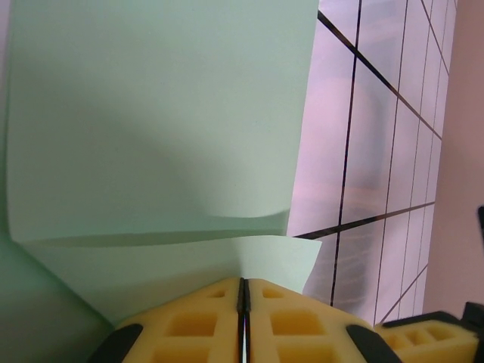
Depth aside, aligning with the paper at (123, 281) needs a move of 29 mm to the left and 20 mm up.
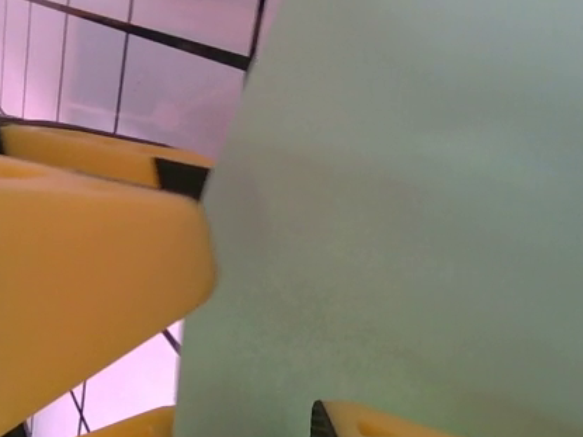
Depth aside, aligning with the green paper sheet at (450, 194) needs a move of 34 mm to the right and 35 mm up.
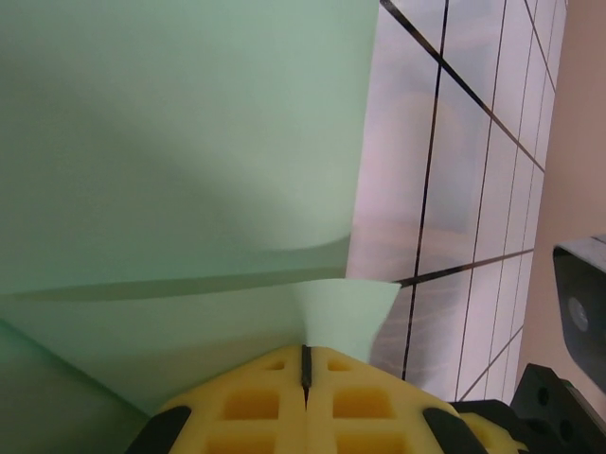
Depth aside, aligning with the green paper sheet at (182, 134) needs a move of 25 mm to the left and 56 mm up.
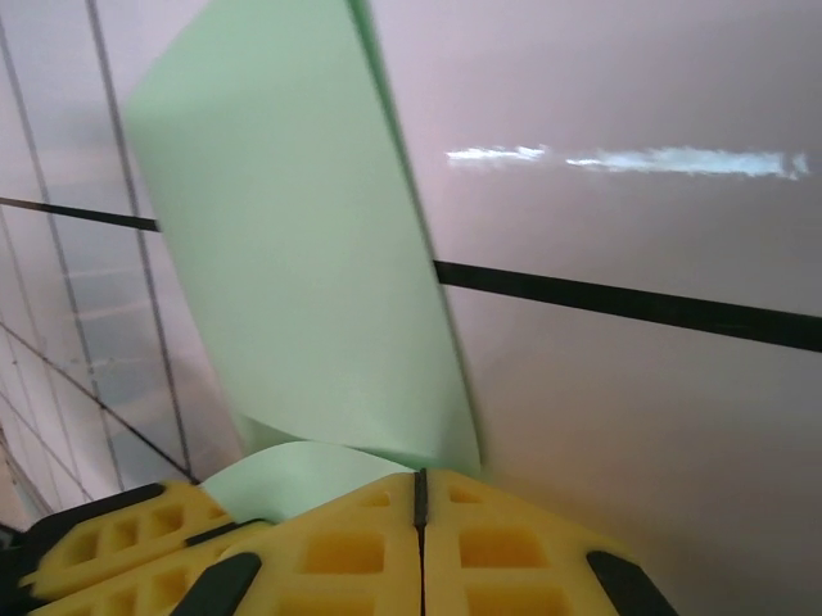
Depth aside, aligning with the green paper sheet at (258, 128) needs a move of 35 mm to the left and 59 mm up.
